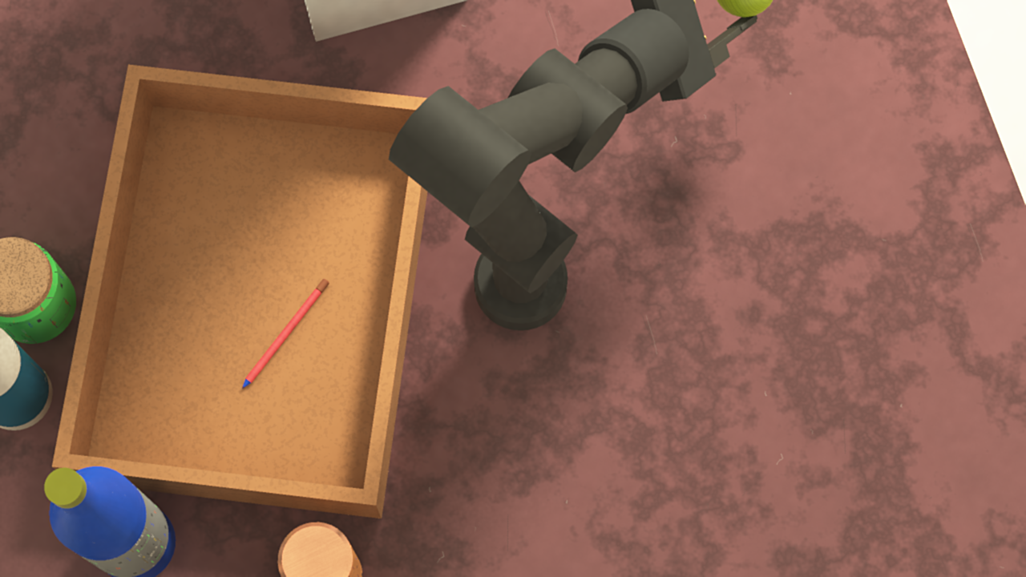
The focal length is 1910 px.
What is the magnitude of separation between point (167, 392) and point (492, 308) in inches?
12.76

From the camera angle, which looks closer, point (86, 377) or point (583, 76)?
point (583, 76)

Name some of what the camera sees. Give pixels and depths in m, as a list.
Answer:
- pen (285, 332): 1.850 m

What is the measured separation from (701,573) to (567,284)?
31.0 cm

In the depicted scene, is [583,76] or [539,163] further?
[539,163]

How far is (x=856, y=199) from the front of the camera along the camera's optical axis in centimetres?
189.9

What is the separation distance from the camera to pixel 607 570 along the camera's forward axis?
1797 mm

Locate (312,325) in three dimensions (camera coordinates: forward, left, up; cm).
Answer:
(186.0, 19.6, -3.6)

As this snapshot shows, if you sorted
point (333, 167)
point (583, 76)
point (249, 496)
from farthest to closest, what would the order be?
point (333, 167)
point (249, 496)
point (583, 76)

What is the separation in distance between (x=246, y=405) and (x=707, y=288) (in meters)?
0.463

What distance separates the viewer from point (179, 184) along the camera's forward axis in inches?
74.83

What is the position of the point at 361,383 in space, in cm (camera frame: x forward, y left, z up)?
(184.4, 14.6, -9.2)

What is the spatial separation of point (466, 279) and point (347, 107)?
0.204 metres

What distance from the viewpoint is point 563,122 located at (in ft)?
4.847

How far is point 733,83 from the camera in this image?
76.11 inches

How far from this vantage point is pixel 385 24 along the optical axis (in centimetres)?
195.2

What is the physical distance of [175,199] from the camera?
1.896 m

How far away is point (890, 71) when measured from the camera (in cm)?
193.7
